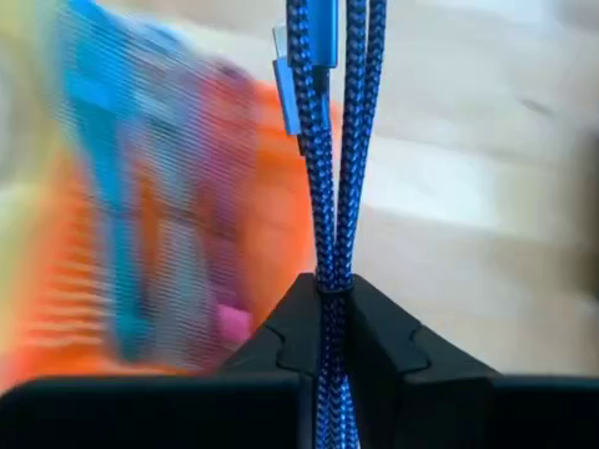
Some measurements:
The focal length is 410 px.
1. Which is farther out, the spot at x=402, y=268 or the spot at x=56, y=405?
a. the spot at x=402, y=268
b. the spot at x=56, y=405
a.
2. the depth at the spot at x=389, y=210?
a. 4 inches
b. 6 inches
c. 9 inches
d. 2 inches
c.
3. Next, the distance between the spot at x=266, y=368 and the spot at x=377, y=160.
a. 51 inches
b. 27 inches
c. 8 inches
d. 14 inches
c.
4. the spot at x=266, y=368 vs the spot at x=522, y=152, which is further away
a. the spot at x=522, y=152
b. the spot at x=266, y=368
a.
